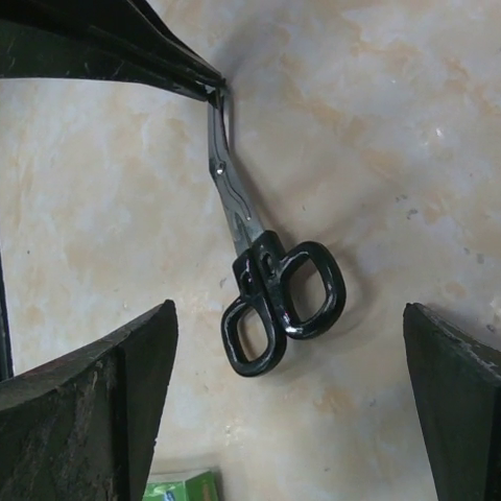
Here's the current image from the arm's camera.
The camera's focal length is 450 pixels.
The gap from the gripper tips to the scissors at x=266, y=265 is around 0.03 metres.
